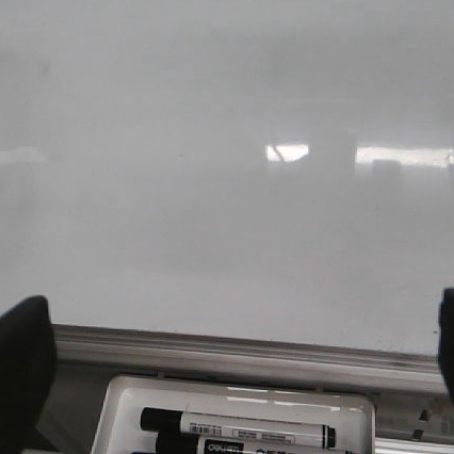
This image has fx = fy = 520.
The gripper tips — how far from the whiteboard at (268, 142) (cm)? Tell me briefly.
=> About 13.5 cm straight-line.
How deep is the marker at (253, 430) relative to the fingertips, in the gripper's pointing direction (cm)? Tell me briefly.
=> 19.5 cm in the pointing direction.
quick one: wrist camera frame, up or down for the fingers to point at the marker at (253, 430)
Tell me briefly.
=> Should be down.
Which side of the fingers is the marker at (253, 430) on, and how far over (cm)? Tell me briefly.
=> Roughly 0.5 cm right.
